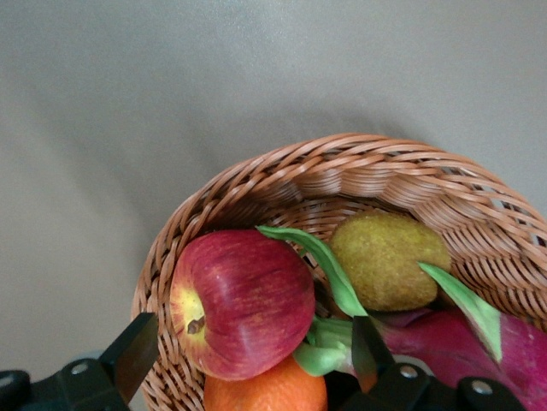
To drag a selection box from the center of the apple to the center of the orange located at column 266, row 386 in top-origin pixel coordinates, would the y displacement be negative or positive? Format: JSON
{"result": "positive"}
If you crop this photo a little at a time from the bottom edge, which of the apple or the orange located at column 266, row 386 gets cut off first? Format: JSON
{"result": "the orange"}
